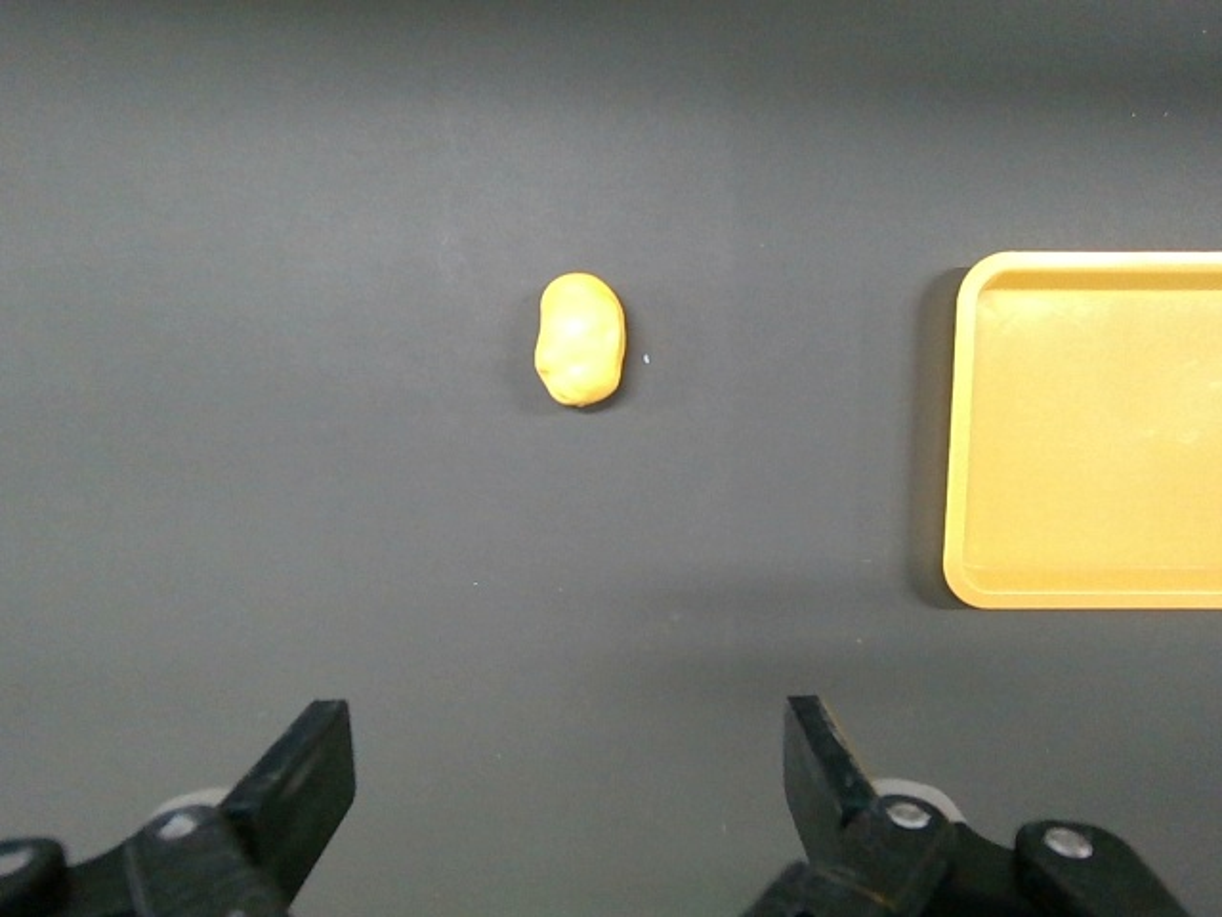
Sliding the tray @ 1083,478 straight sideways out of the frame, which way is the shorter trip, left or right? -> right
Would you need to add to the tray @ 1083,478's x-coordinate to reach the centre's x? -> no
